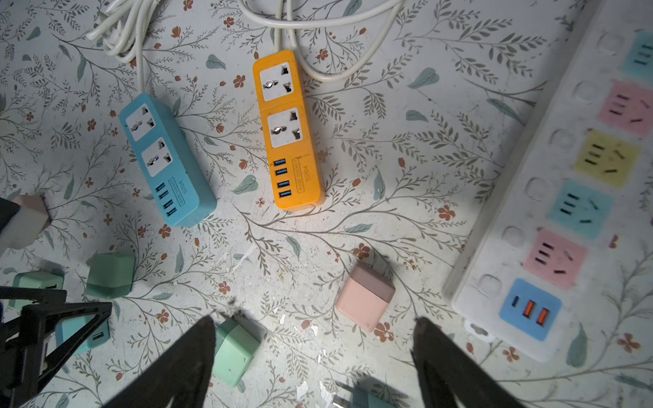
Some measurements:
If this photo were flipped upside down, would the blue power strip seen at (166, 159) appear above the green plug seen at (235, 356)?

no

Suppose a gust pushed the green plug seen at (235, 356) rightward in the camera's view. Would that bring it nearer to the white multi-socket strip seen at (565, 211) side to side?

yes

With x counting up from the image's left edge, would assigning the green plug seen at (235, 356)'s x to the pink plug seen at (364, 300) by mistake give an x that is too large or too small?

too small

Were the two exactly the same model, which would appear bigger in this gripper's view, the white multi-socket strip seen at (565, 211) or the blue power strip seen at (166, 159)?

the white multi-socket strip

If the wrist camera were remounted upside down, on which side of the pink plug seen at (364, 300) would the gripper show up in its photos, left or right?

right

